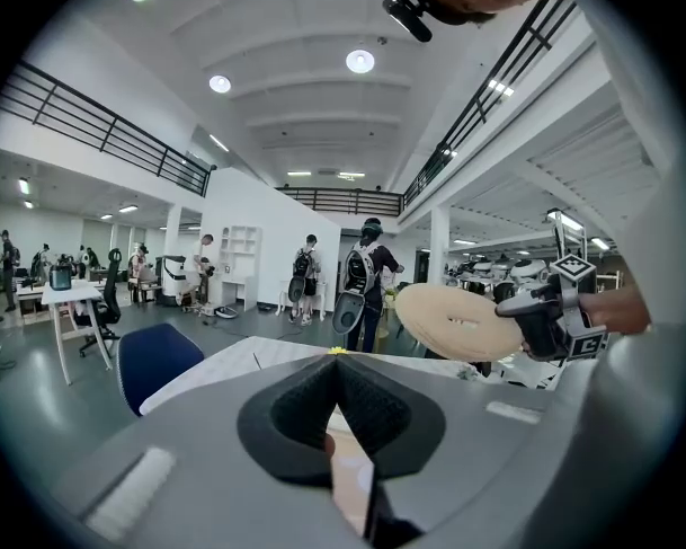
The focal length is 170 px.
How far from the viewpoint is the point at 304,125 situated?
445.9 cm

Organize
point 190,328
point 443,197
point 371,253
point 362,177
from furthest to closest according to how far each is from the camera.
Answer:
point 362,177 > point 443,197 > point 190,328 > point 371,253

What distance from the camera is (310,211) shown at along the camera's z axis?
3685mm

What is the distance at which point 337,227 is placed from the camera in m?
3.755

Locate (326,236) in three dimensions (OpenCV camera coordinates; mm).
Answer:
(-376, -858, 3734)

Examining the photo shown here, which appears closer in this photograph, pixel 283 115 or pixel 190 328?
pixel 190 328

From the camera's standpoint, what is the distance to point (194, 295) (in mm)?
2892

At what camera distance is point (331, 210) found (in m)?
5.180

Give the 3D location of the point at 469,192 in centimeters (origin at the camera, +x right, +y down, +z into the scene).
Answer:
(185.3, -119.4, 202.7)

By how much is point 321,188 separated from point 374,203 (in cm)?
177.2

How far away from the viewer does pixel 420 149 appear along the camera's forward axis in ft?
13.535

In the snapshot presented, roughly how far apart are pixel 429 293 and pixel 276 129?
6.982 metres

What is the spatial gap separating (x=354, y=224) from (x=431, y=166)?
8.719 ft

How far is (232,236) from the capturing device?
345.2cm

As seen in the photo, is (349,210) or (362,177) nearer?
(349,210)

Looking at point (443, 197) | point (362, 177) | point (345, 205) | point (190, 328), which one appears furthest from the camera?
point (362, 177)

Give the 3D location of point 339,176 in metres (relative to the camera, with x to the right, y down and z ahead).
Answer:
(-0.138, -4.503, 7.165)

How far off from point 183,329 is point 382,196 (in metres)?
5.948

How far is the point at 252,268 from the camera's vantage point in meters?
3.528

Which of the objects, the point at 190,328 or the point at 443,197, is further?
the point at 443,197

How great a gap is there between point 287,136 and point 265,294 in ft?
18.276

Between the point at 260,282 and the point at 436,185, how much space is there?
4018 millimetres

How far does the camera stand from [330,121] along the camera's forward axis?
4275 mm
